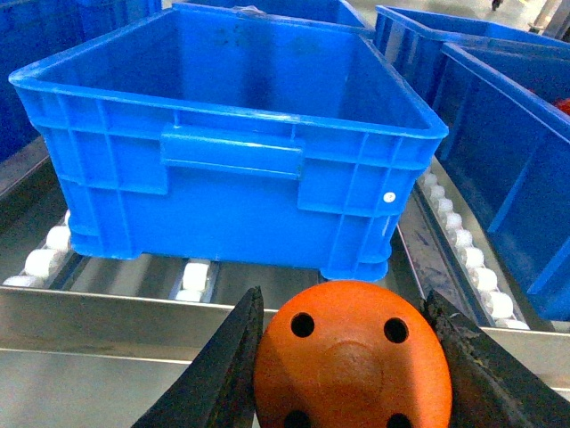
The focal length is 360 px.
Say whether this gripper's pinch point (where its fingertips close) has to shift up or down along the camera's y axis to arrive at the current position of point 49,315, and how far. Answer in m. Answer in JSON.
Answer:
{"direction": "down", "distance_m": 0.054}

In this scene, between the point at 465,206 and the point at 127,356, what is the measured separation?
0.492 meters

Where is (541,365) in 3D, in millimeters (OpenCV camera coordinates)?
(242, 137, 340)

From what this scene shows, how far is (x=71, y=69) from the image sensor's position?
31.1 centimetres

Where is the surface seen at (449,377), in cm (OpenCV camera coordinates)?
(3.3, 3.2, 7.3)

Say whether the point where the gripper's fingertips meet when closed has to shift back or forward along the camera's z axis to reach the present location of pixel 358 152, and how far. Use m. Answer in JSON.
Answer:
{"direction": "forward", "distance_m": 0.171}

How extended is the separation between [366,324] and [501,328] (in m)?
0.316

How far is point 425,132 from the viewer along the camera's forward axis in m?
0.270

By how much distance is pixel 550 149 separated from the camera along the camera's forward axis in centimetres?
36.5

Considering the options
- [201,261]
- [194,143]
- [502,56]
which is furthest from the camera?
[502,56]

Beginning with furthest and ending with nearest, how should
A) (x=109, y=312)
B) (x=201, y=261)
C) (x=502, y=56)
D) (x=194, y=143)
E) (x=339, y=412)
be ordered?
(x=502, y=56)
(x=201, y=261)
(x=109, y=312)
(x=194, y=143)
(x=339, y=412)

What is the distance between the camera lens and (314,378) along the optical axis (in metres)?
0.073

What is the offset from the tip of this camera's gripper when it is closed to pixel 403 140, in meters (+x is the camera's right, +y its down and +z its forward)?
(0.076, -0.084, 0.167)

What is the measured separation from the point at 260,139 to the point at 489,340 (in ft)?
0.702

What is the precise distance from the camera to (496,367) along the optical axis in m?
0.068

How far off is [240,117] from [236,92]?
43.2 cm

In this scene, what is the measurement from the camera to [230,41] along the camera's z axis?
1.988 ft

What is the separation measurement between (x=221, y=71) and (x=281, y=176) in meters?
0.444

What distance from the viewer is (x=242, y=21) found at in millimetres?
594

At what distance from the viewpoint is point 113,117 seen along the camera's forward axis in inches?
10.15

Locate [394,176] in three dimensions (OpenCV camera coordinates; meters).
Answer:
(0.084, -0.037, 0.287)

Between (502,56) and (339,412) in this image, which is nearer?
(339,412)

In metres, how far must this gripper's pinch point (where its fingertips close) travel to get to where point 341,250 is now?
0.237

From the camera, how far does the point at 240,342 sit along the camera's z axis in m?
0.075

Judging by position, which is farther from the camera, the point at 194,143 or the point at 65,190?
the point at 65,190

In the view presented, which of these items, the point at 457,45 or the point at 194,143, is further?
the point at 457,45

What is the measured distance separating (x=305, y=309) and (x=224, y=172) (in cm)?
21.7
